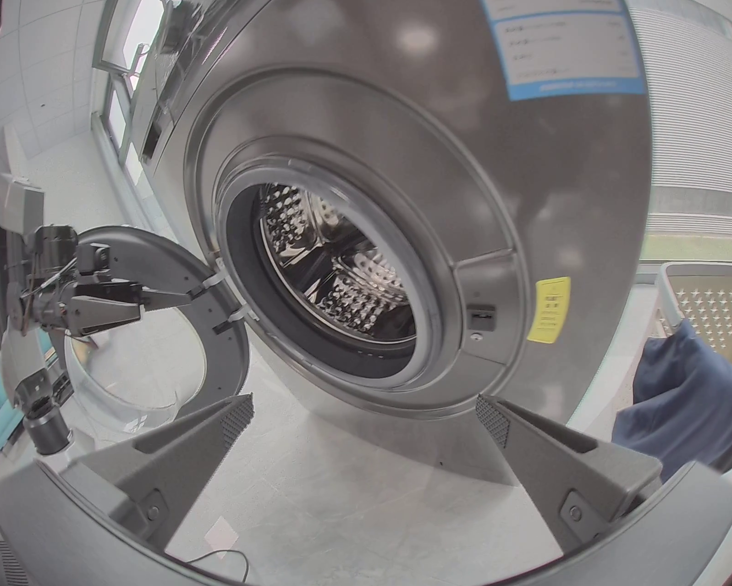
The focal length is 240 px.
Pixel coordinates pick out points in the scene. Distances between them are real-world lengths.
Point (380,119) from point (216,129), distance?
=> 0.177 m.
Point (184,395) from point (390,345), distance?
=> 0.414 m.
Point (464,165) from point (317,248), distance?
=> 0.542 m.
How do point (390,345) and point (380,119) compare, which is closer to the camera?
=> Point (380,119).
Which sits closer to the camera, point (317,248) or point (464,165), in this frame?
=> Point (464,165).
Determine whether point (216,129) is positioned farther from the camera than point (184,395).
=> No.
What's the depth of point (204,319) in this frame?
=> 0.354 m.
